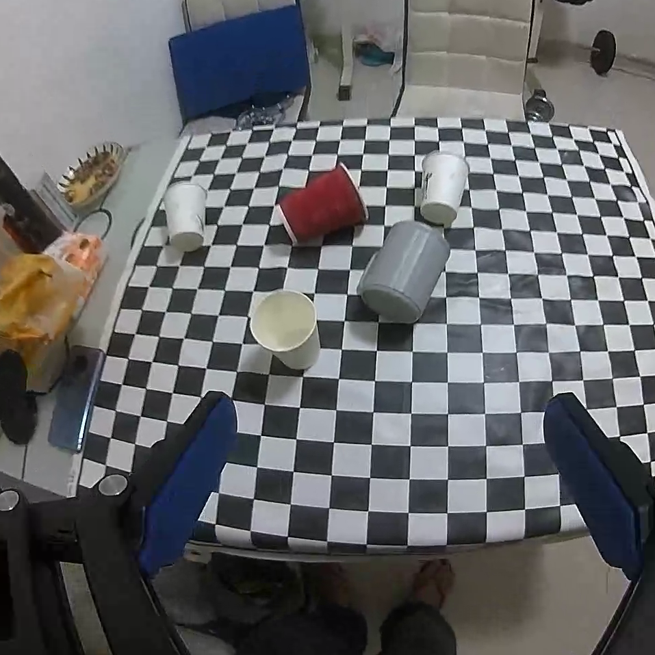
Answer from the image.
If paint floods the photo upward from the bottom, does the phone at 75,406 stay clear of it longer than the grey mug at 402,270?
no
From the camera, which is not to the right of the other, the red ribbed cup at 322,212 or the phone at 75,406?
the phone
If this photo were rotated 180 degrees, which would then sit nearer the bottom edge, the white paper cup at 287,329 or the red ribbed cup at 322,212?
the red ribbed cup
Imagine looking back at the camera from the far side of the scene. Would the phone at 75,406 be on your right or left compared to the grey mug at 402,270?
right
